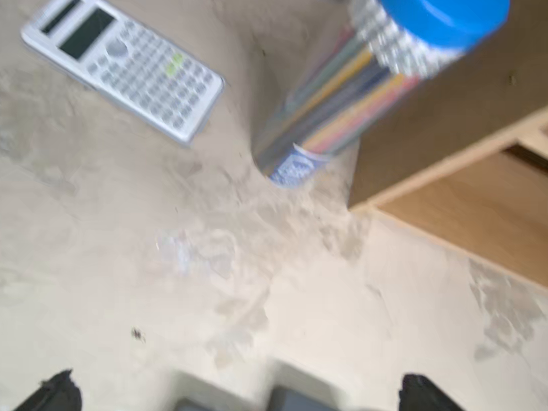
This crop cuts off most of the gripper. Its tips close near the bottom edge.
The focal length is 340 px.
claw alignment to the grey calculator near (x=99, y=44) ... Left 13.2 cm, then up 6.8 cm.
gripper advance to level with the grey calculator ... 27.5 cm.
